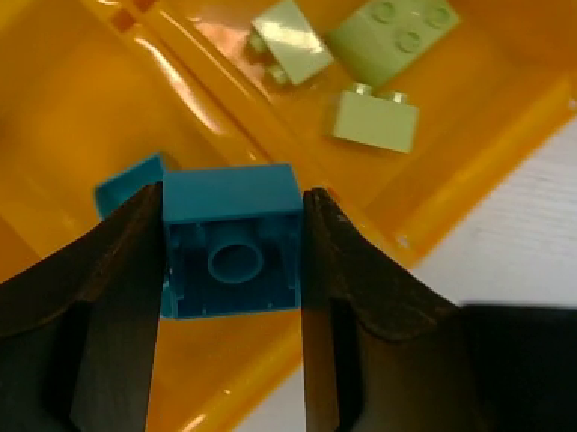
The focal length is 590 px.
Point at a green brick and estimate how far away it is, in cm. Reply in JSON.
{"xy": [283, 33], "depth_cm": 23.4}
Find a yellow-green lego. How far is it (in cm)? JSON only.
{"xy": [409, 15], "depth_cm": 24.7}
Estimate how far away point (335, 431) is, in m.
0.070
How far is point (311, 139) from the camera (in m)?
0.267
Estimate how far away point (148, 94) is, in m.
0.266
